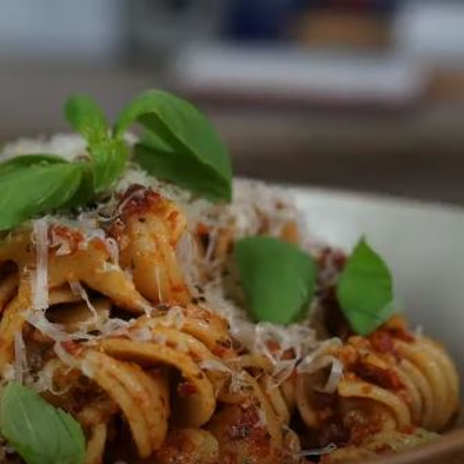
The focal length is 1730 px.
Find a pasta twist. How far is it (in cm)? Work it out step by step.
Position in the image: (384, 385)
Endpoints: (297, 402), (456, 373)
Size in pixels = √((456 - 297)² + (402 - 373)²) = 162 px
Actual size ≈ 3.6 cm
Distance from the camera = focal length · actual size / size in pixels = 1730 · 3.6 / 162 = 38.4 cm
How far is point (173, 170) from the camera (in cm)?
39.9
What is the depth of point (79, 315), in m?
0.369
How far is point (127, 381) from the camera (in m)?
0.343
